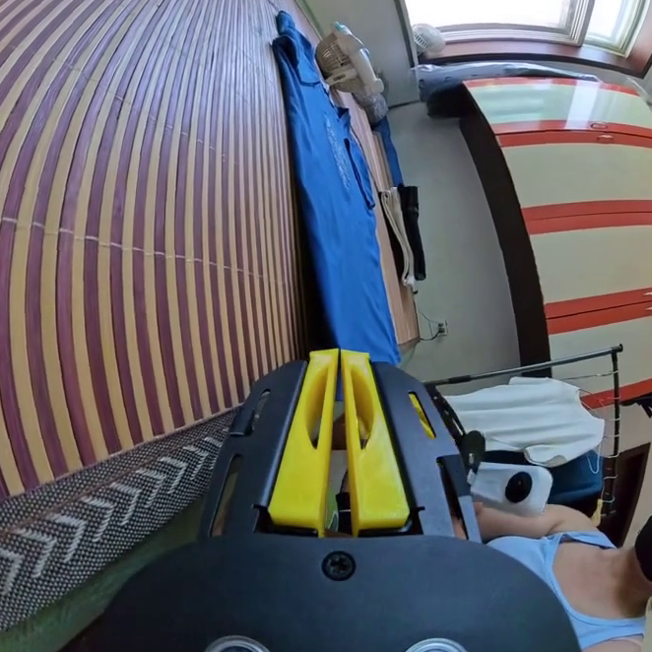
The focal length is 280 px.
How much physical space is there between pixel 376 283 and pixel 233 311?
792mm

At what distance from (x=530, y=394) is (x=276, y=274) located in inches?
74.21

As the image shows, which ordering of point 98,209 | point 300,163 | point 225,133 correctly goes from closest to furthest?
1. point 98,209
2. point 225,133
3. point 300,163

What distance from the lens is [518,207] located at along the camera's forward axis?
1802mm

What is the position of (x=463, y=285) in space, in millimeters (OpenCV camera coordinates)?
(1376, -433, 2575)

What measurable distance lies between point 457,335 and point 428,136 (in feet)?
7.33

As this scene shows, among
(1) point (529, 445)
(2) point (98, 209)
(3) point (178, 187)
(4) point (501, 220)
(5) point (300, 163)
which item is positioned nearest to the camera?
(2) point (98, 209)

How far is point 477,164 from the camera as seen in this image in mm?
2396

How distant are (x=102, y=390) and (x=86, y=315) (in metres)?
0.04

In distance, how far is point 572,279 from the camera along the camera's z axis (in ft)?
5.23

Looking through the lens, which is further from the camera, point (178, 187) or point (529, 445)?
point (529, 445)

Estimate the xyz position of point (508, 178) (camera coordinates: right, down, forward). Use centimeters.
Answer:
(148.9, -125.3, 181.7)

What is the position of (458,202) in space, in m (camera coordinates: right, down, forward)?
(1.358, -1.308, 2.538)

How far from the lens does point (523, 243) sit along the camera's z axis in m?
1.90

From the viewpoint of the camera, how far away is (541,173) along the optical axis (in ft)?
5.26

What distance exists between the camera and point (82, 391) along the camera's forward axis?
103mm

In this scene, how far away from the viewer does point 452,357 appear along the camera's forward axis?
2.61m

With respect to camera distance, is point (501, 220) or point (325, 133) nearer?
point (325, 133)

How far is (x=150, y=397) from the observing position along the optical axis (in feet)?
0.48

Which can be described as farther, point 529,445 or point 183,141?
point 529,445

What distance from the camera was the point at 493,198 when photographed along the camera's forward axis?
7.425 ft

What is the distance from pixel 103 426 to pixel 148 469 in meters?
0.04

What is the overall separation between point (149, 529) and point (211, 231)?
22.4cm
